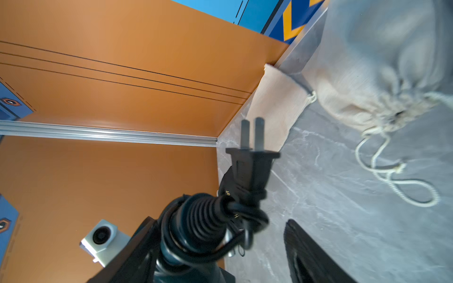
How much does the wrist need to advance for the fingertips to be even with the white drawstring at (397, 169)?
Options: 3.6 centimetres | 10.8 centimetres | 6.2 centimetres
10.8 centimetres
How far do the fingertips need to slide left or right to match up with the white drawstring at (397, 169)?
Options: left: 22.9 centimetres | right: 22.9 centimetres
right: 22.9 centimetres
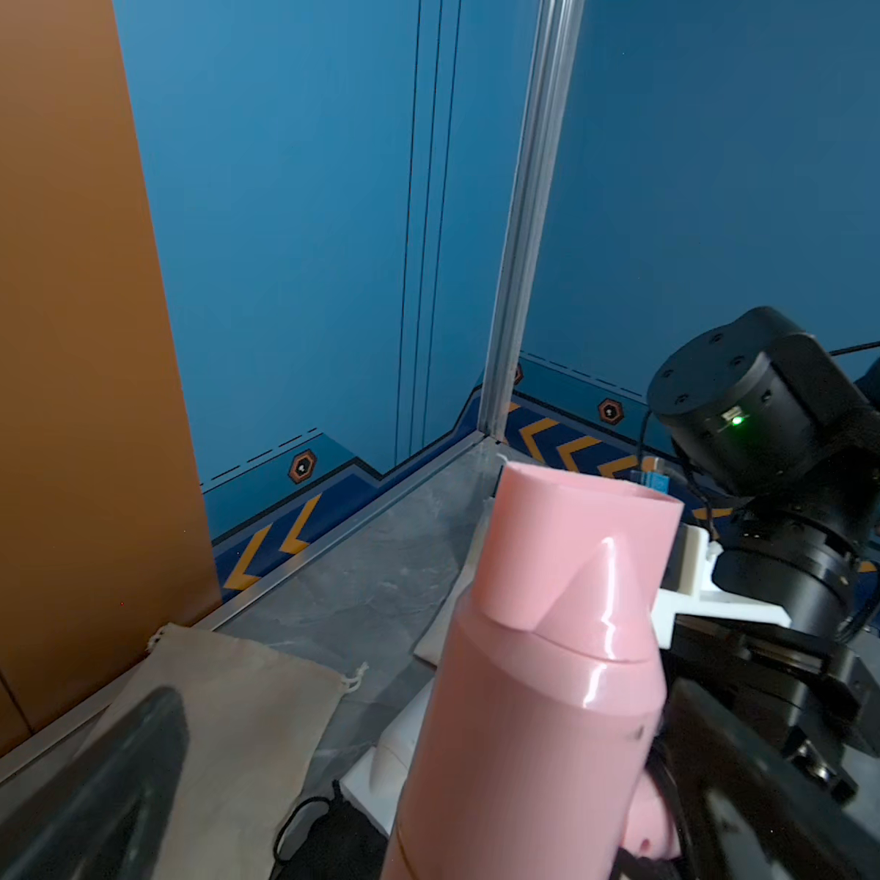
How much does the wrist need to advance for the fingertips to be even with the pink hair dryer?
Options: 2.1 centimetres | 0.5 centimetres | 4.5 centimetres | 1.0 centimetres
2.1 centimetres
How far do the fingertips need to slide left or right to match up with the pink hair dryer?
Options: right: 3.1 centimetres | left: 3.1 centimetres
right: 3.1 centimetres
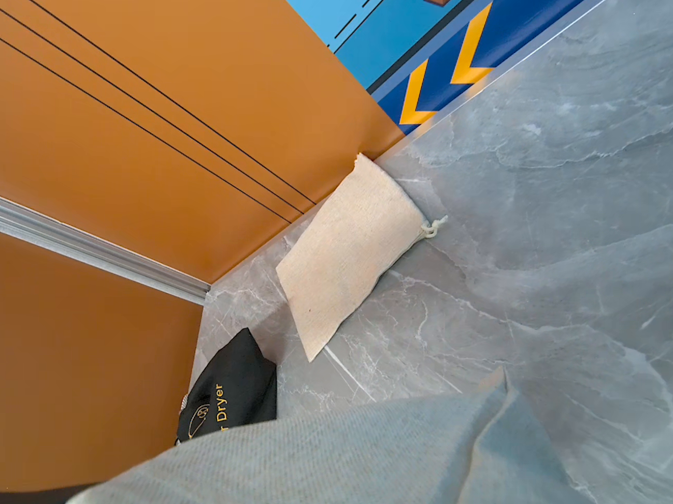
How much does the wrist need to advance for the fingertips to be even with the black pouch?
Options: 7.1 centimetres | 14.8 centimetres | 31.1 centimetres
31.1 centimetres
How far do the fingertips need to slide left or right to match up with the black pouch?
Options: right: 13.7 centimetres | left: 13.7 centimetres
left: 13.7 centimetres
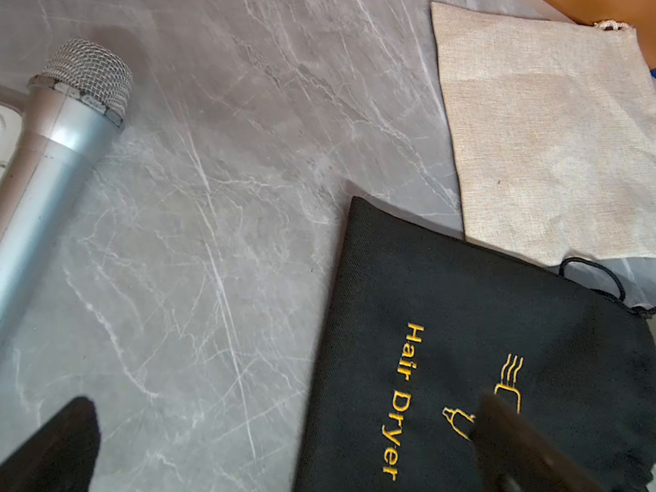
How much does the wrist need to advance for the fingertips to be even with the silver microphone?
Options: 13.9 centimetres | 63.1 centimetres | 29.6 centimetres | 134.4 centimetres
13.9 centimetres
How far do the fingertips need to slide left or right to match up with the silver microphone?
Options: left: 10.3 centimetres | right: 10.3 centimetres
left: 10.3 centimetres
